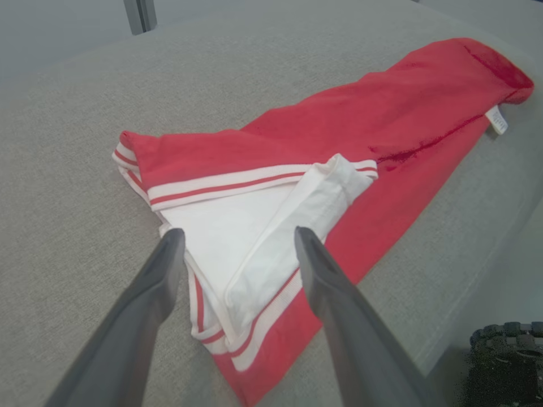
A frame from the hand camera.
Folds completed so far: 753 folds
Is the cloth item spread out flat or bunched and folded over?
Bunched and folded over

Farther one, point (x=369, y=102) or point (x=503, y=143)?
Point (x=503, y=143)

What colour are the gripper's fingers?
Dark grey

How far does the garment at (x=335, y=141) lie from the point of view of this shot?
23.9 centimetres

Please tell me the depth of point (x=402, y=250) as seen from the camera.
22.2 centimetres

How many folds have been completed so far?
So far, 753 folds have been completed.

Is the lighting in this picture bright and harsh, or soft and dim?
Soft and dim

